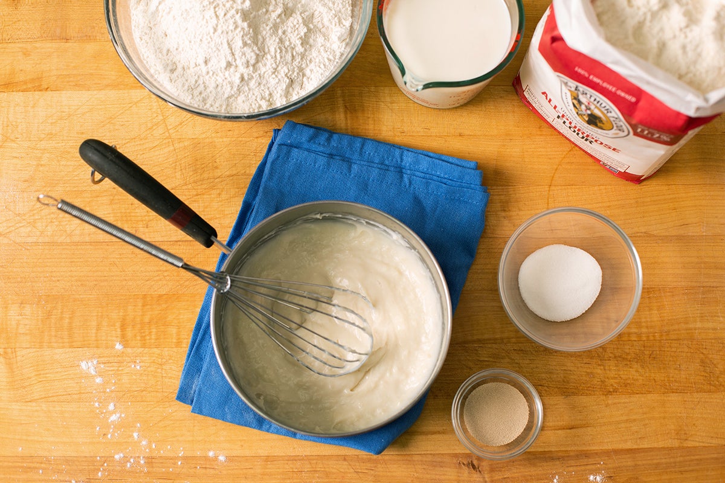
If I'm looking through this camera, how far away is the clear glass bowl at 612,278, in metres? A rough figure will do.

It's roughly 0.53m from the lens.

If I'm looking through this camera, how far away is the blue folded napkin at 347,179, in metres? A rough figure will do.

It's roughly 0.53m from the lens.

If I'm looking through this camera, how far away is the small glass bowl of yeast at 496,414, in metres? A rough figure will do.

It's roughly 0.51m from the lens.

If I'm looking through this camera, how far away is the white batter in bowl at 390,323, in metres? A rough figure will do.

It's roughly 0.50m from the lens.

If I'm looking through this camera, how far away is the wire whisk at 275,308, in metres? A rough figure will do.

It's roughly 0.51m from the lens.

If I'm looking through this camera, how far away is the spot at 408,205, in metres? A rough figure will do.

It's roughly 0.53m from the lens.

